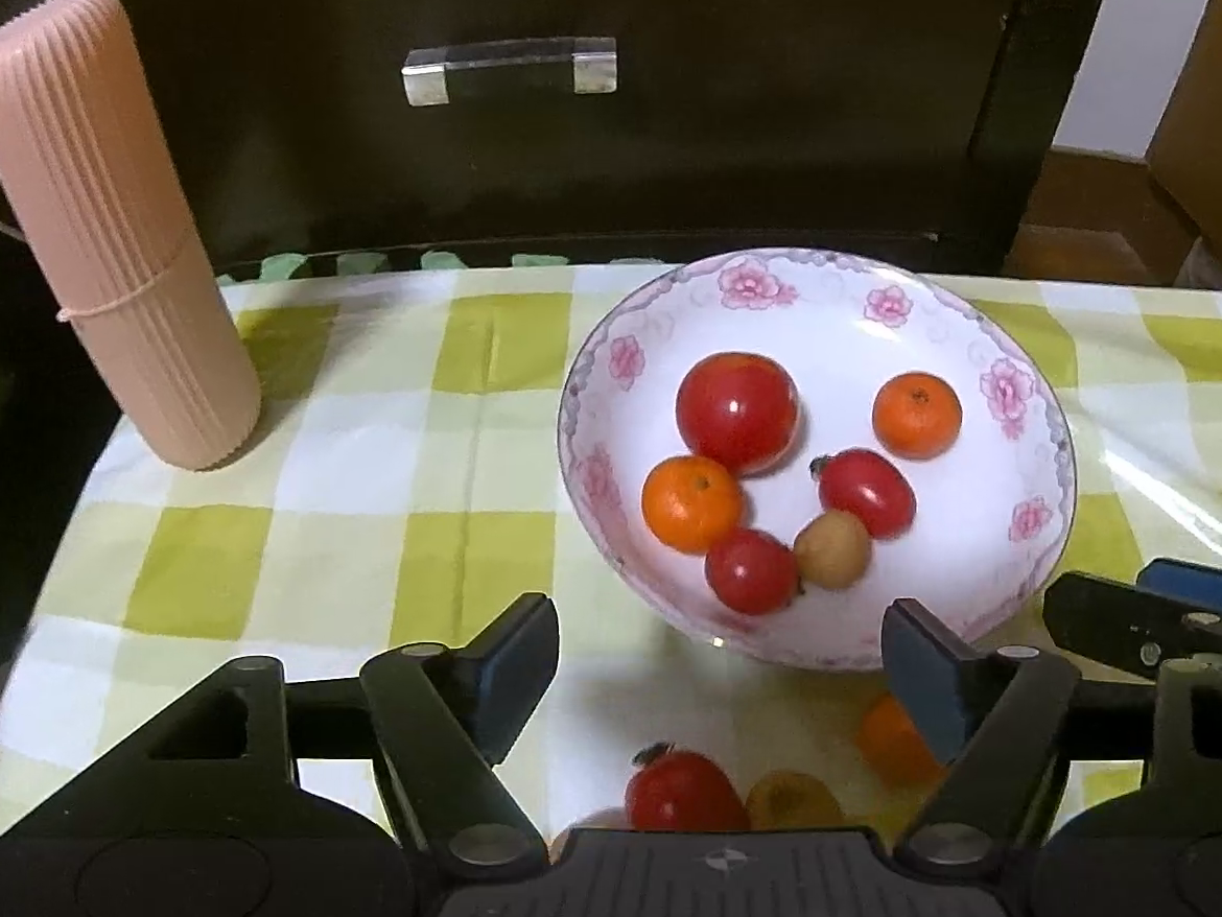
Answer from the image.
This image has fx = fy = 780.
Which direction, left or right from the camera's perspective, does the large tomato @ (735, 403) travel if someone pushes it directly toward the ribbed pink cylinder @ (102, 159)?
left
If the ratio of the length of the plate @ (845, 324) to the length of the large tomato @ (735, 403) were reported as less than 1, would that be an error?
yes
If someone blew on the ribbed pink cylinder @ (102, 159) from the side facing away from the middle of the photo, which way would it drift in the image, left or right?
right
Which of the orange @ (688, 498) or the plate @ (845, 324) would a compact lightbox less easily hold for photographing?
the plate
